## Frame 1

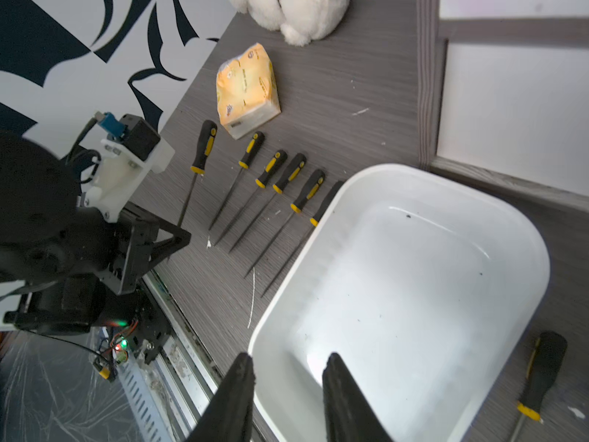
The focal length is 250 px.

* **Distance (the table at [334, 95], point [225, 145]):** 21 cm
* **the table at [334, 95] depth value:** 37 cm
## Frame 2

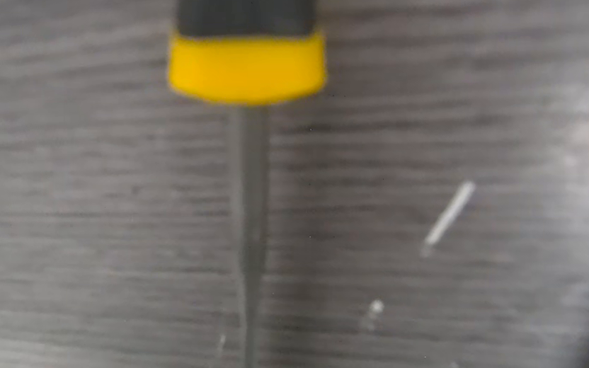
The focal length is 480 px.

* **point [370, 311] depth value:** 6 cm
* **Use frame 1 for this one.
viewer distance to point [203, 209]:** 43 cm
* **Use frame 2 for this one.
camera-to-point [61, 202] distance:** 6 cm
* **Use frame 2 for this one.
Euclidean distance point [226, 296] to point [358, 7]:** 4 cm
